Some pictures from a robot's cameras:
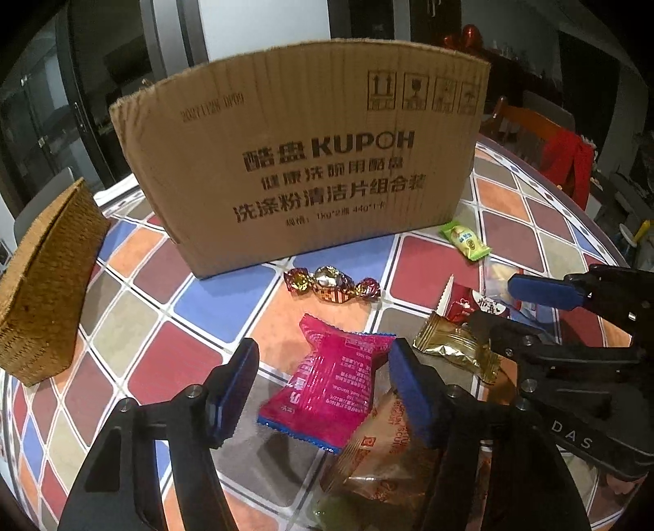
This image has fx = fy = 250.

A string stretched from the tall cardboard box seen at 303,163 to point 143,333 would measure 17.7 cm.
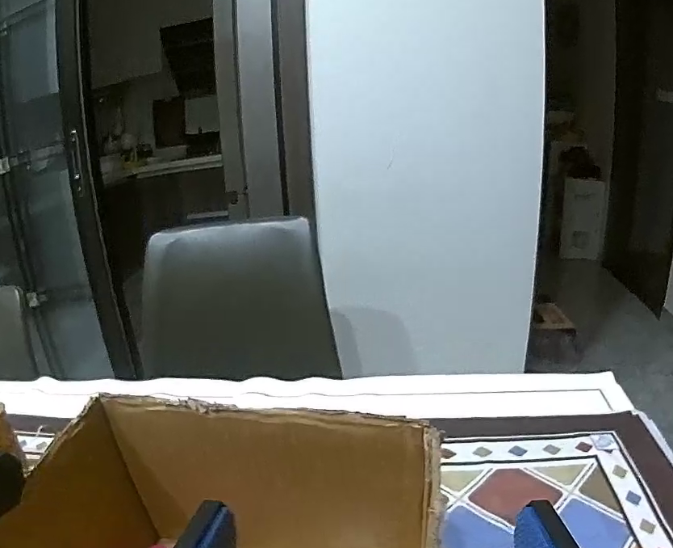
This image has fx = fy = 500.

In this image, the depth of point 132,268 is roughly 325.0 cm.
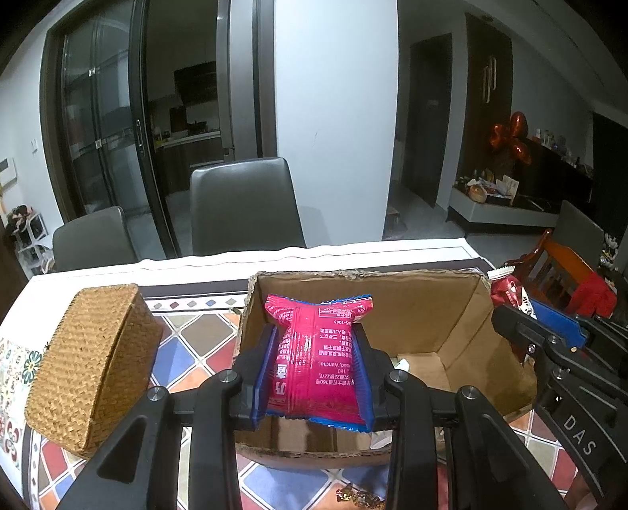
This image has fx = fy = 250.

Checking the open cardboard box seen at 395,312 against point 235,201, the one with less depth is the open cardboard box seen at 395,312.
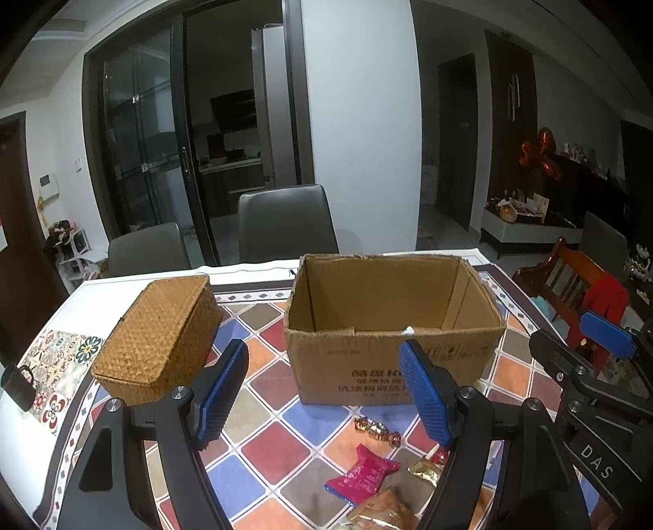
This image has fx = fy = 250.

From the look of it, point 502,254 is 199.5 cm from the camera.
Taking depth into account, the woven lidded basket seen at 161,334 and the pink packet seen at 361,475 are 32.5 cm apart.
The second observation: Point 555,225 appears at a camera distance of 320.2 cm.
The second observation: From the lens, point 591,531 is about 33.7 cm away.
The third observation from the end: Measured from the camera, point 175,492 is 33.1 cm away.
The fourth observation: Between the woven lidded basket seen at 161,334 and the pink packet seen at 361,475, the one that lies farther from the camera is the woven lidded basket.
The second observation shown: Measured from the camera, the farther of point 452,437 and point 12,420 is point 12,420.
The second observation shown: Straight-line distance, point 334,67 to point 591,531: 114.7 cm.
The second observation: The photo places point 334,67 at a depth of 118.9 cm.
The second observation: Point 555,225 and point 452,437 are 309.5 cm apart.
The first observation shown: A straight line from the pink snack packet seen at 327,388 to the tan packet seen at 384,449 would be 3.9 cm long.
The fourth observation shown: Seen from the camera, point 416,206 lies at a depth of 136.0 cm.
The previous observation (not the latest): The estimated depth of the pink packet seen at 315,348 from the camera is 9.3 cm.
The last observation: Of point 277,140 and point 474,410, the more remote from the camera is point 277,140.
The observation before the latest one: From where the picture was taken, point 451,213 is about 226.5 cm away.
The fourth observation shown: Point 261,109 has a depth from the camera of 124.3 cm.
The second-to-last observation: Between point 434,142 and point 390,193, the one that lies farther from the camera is point 390,193.
